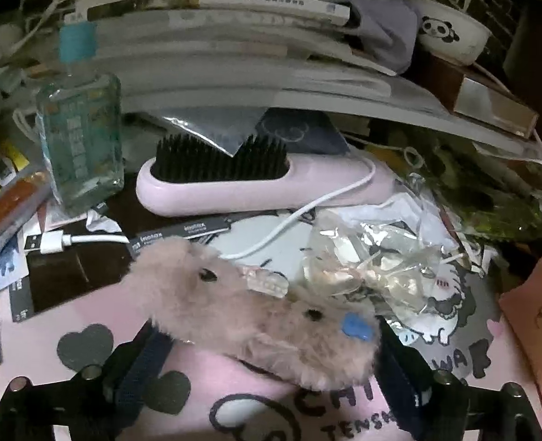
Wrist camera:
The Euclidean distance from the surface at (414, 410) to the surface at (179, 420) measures 8.8 cm.
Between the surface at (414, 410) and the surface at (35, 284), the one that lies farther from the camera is the surface at (35, 284).
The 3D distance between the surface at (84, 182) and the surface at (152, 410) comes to 13.7 cm.
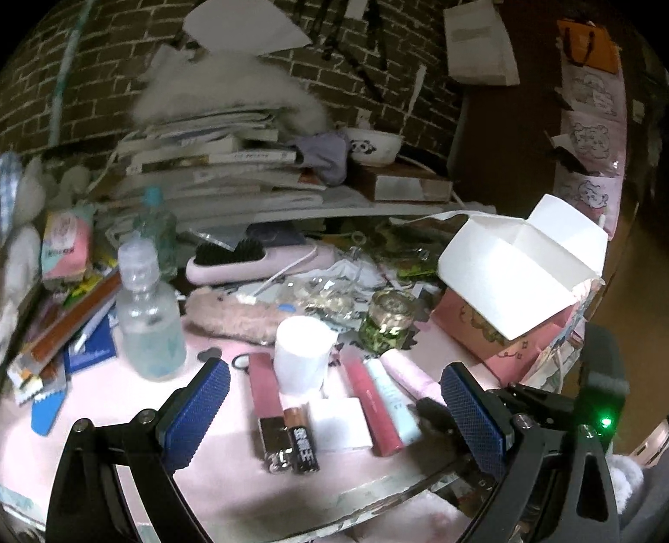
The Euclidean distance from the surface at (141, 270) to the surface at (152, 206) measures 13.1 cm.
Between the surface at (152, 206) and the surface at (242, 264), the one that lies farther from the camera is the surface at (242, 264).
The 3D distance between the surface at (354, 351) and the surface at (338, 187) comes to 29.7 cm.
